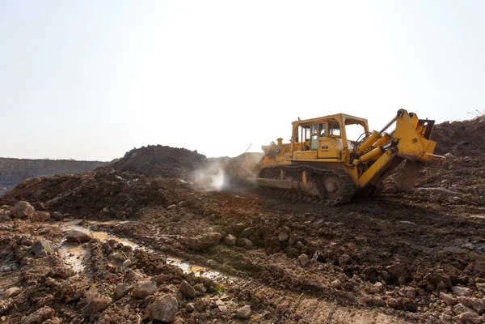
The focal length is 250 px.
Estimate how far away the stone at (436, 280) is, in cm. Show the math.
Edge pixels: (424, 278), (452, 282)
True size ≈ 34.0 cm
Size in pixels = √((452 − 424)² + (282 − 278)²) = 28 px
Depth = focal length × true size ÷ size in pixels = 250 × 34.0 ÷ 28 = 303.6 cm
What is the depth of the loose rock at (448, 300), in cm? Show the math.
Edge pixels: (441, 292), (454, 305)
True size ≈ 20.1 cm
Size in pixels = √((454 − 441)² + (305 − 292)²) = 18 px
Depth = focal length × true size ÷ size in pixels = 250 × 20.1 ÷ 18 = 279.2 cm
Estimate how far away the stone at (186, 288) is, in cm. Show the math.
Edge pixels: (180, 283), (194, 297)
True size ≈ 24.7 cm
Size in pixels = √((194 − 180)² + (297 − 283)²) = 20 px
Depth = focal length × true size ÷ size in pixels = 250 × 24.7 ÷ 20 = 308.8 cm
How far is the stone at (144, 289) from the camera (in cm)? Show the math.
Edge pixels: (132, 289), (156, 289)
True size ≈ 30.0 cm
Size in pixels = 156 − 132 = 24 px
Depth = focal length × true size ÷ size in pixels = 250 × 30.0 ÷ 24 = 312.5 cm
